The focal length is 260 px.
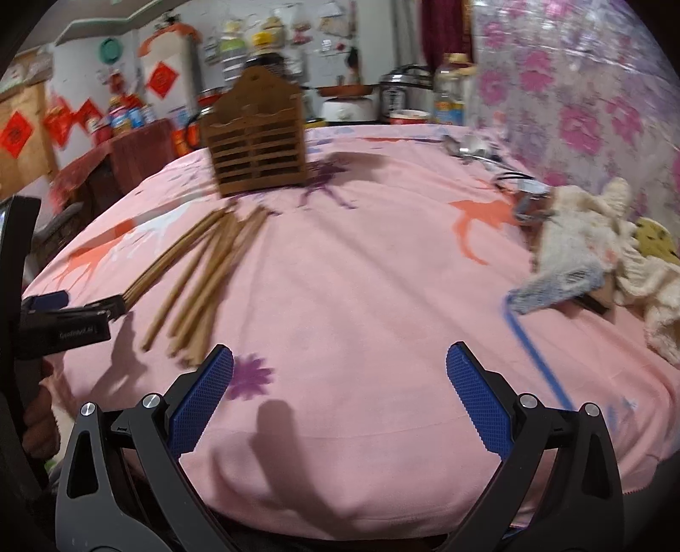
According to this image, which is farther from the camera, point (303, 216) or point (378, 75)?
point (378, 75)

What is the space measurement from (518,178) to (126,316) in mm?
556

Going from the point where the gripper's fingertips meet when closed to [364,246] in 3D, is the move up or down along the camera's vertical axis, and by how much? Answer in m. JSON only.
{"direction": "up", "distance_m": 0.058}

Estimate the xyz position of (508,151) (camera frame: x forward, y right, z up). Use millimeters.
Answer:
(532, 442, 315)

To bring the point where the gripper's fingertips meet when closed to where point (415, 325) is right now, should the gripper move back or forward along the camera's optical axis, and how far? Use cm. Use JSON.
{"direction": "forward", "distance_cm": 2.7}

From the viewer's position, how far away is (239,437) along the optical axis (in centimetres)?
10.4

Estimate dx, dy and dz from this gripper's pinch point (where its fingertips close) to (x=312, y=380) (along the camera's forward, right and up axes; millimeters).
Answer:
(3, -16, -23)

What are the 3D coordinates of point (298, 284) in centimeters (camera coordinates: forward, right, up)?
(19.4, -3.1, -1.0)

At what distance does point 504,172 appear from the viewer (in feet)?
1.195

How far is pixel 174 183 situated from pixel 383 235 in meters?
0.519

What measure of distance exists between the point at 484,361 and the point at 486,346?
11 millimetres

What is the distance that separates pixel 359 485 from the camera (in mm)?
86

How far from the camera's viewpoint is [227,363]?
0.347 ft

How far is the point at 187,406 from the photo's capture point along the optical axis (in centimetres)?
6.8

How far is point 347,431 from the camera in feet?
0.355

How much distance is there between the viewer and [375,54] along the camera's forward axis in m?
1.687

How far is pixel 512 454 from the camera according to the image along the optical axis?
0.042 meters

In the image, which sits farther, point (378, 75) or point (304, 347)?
point (378, 75)

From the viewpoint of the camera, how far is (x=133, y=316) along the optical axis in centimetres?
17.6

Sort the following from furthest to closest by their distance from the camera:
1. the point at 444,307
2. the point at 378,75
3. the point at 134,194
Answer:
1. the point at 378,75
2. the point at 134,194
3. the point at 444,307

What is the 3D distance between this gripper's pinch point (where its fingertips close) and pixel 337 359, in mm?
19

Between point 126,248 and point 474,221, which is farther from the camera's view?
point 126,248

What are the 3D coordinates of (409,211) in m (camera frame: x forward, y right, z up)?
(0.272, 0.075, 0.065)

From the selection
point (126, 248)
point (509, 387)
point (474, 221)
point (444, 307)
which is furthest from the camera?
point (126, 248)

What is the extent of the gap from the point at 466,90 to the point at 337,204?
754mm

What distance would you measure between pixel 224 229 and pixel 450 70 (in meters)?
0.866

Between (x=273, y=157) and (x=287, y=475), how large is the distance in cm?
35.9
